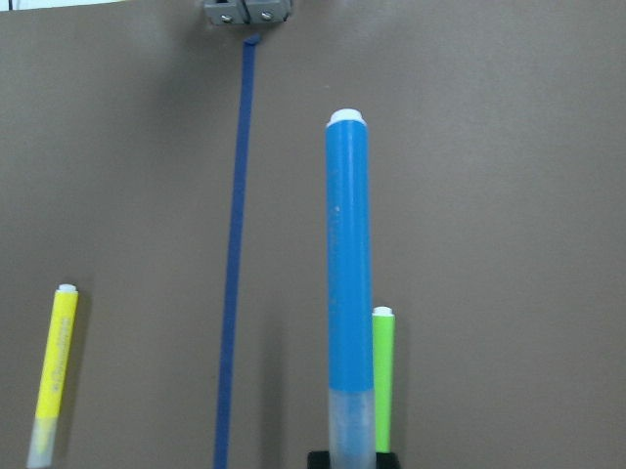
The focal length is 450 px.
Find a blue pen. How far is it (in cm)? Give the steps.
Location: (350, 398)
Opposite edges: (329, 289), (370, 288)
Span in pixels = √((370 - 329)² + (289 - 288)²) = 41 px
Real span ≈ 1.4 cm
Distance from the camera = focal length · real span / span in pixels = 450 · 1.4 / 41 = 15.4 cm
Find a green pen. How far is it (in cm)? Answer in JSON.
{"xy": [383, 318], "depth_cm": 30.7}
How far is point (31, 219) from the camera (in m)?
0.371
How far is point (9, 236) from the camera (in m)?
0.371
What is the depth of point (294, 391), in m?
0.319
